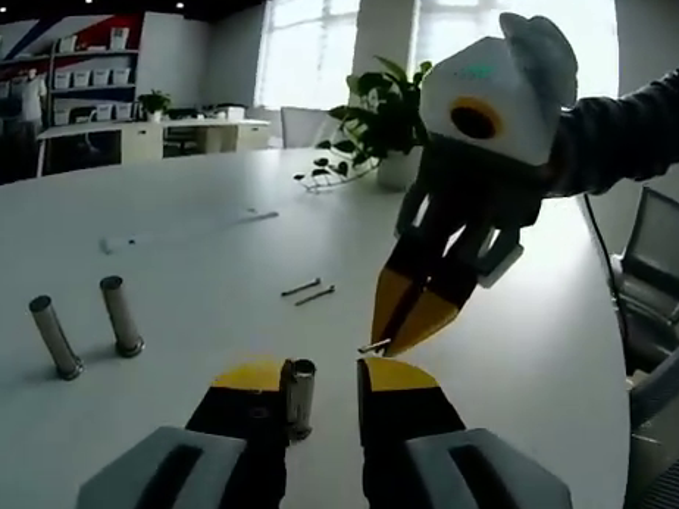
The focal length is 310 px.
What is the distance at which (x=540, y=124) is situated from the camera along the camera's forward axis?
0.11m

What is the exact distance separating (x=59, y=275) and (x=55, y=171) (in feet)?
14.65

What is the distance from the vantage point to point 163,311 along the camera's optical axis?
0.836ft

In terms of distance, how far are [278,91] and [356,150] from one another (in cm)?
354.8

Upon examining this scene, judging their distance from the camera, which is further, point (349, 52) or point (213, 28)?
point (213, 28)

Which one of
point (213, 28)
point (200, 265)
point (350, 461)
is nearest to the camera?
point (350, 461)

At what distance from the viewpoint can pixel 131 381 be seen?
0.578 ft

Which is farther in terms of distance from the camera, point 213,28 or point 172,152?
point 213,28

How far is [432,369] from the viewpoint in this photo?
24.2cm

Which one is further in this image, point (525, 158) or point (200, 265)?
point (200, 265)

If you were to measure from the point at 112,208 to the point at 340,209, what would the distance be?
43.5cm

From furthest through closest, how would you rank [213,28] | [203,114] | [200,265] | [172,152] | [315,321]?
[213,28], [172,152], [203,114], [200,265], [315,321]

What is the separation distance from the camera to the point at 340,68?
9.594 feet

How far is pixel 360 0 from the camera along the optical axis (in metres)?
2.33

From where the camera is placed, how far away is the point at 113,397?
0.517 ft

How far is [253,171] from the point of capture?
2.674ft

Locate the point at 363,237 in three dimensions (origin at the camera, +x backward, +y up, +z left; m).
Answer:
(-0.485, 0.026, -0.038)

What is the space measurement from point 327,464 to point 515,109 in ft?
0.69

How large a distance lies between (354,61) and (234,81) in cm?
255.1

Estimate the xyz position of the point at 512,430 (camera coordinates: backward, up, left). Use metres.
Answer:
(-0.182, -0.135, -0.131)

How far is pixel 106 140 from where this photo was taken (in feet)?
10.62

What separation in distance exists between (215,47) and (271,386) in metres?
5.99

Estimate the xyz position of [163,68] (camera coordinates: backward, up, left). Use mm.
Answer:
(-3894, 3049, 2905)
